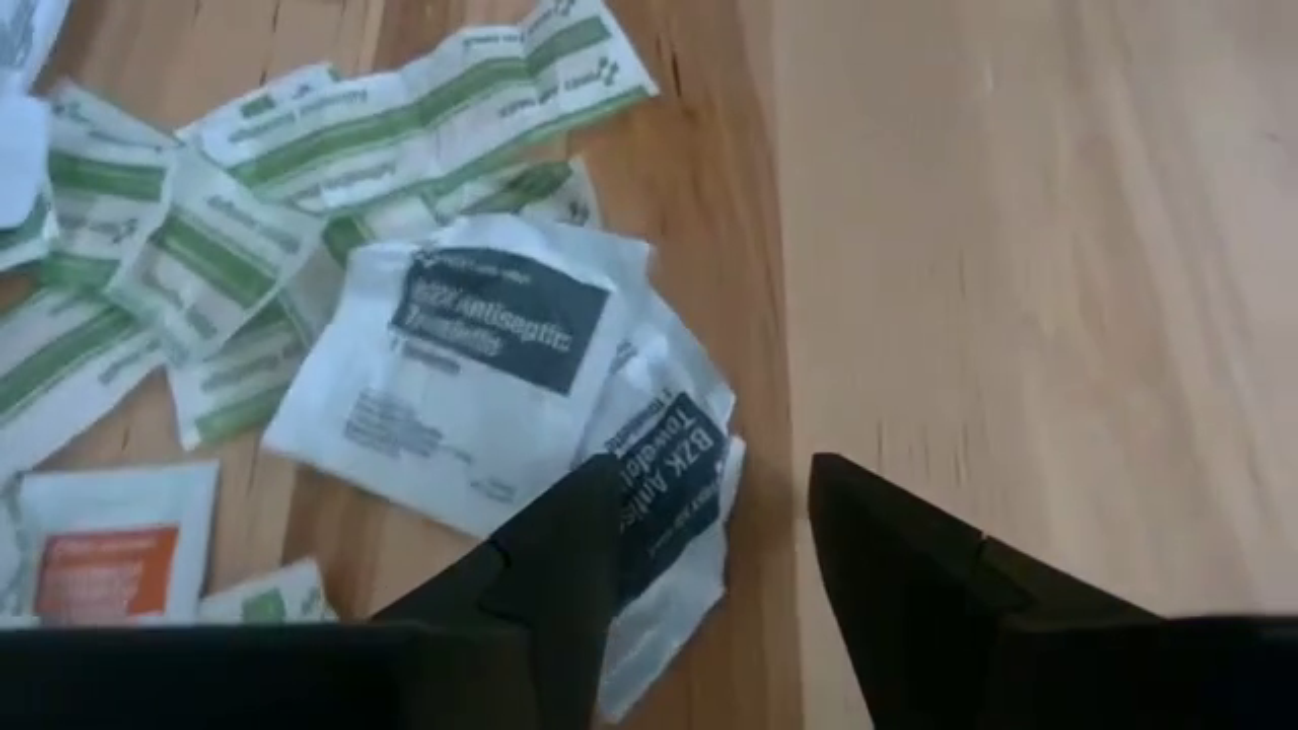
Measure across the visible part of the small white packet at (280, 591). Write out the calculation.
True size: about 1.9 cm
Edge pixels: (212, 595), (324, 590)
Size in the image = sqrt((324 - 212)^2 + (595 - 590)^2) = 112 px
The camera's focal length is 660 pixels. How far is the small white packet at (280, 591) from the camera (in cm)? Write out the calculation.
Depth = focal length * true size / size in the image = 660 * 1.9 / 112 = 11.2 cm
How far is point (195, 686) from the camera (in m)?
0.04
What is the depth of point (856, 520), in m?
0.09
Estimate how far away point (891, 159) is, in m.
0.14
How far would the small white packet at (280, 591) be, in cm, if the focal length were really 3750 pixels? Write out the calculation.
Depth = focal length * true size / size in the image = 3750 * 1.9 / 112 = 63.6 cm
